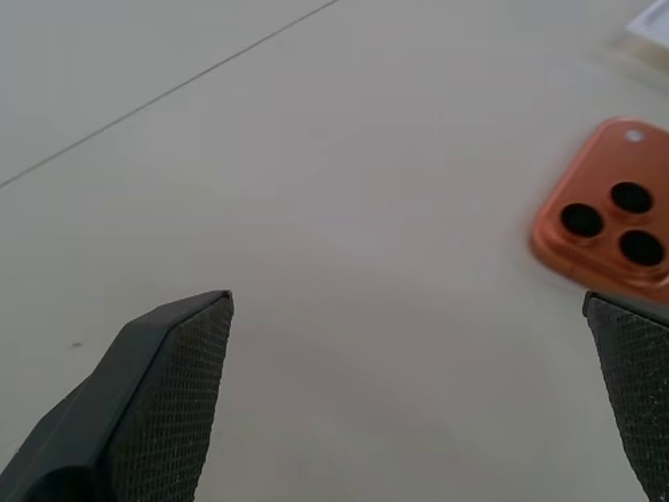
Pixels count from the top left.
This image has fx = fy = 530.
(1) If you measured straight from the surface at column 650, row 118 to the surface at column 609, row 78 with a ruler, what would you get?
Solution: That's roughly 2.9 cm.
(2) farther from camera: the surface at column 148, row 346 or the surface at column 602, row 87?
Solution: Farther: the surface at column 602, row 87
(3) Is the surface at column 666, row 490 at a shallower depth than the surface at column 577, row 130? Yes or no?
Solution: yes
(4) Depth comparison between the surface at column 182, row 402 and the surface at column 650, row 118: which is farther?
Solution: Probably the surface at column 650, row 118.
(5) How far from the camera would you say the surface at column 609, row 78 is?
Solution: Depth: 22.9 cm.
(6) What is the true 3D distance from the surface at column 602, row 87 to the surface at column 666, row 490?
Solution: roughly 19.9 cm
